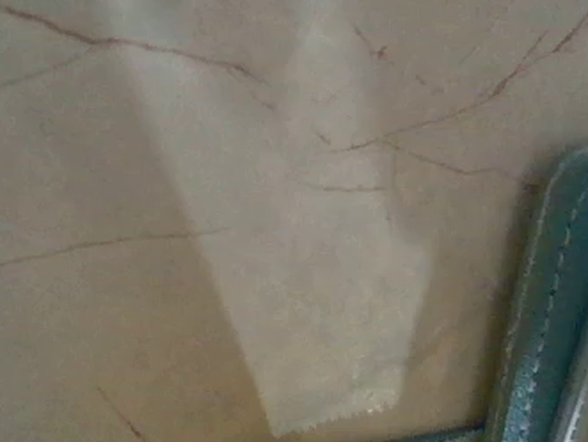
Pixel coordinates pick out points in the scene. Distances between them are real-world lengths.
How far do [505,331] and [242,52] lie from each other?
0.051 m

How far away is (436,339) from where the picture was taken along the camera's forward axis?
0.089m

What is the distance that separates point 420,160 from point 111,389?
0.043 m

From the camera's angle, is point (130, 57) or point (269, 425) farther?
point (269, 425)

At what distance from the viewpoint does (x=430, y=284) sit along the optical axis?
0.085m

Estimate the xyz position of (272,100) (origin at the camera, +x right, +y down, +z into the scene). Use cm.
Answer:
(-0.2, -1.2, 7.0)

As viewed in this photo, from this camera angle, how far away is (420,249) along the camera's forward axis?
82 millimetres

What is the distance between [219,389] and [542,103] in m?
0.050

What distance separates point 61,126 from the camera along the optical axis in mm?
64

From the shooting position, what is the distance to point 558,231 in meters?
0.082

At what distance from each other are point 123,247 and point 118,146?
0.011m

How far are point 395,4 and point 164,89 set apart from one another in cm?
2.4

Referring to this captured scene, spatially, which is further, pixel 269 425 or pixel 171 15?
pixel 269 425

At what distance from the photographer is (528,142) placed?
82 millimetres

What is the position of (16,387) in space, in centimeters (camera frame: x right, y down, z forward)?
(-2.9, 1.8, 7.2)

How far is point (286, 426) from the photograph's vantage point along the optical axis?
86 millimetres

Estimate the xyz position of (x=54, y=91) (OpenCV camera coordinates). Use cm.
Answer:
(-2.1, -1.1, 6.3)

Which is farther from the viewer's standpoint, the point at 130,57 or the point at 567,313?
the point at 567,313

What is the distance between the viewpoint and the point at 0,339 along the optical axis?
7.0cm

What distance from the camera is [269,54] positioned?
6.8 centimetres

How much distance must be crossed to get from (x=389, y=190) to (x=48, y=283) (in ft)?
0.123
